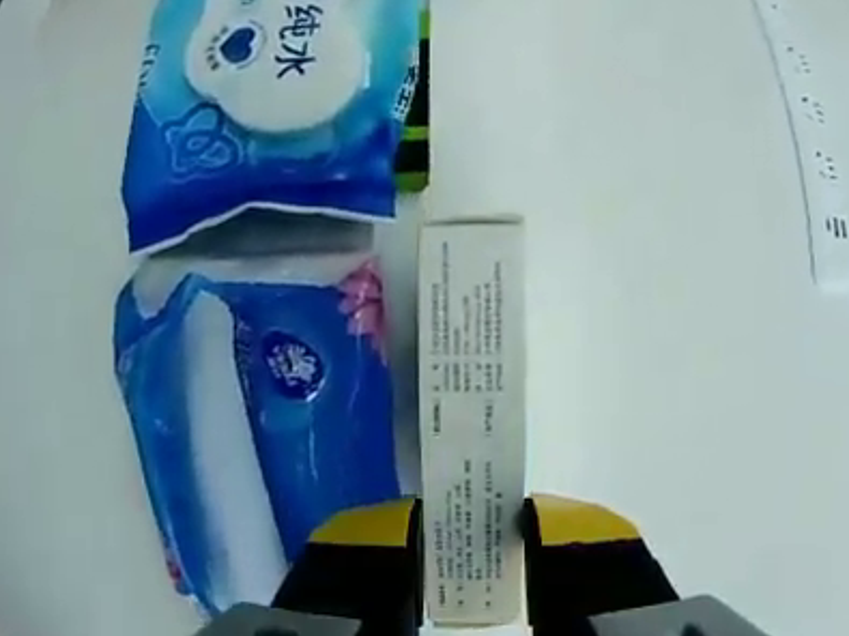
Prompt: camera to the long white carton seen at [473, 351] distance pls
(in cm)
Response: ~11.2 cm

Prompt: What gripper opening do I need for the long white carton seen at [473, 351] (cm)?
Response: ~2.7 cm

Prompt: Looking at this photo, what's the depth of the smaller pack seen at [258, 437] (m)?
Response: ~0.106 m

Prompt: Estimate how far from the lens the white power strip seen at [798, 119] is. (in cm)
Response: ~22.3 cm

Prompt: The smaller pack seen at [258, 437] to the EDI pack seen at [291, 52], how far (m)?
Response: ~0.128 m

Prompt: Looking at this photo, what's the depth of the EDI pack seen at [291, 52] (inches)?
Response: ~5.3 in

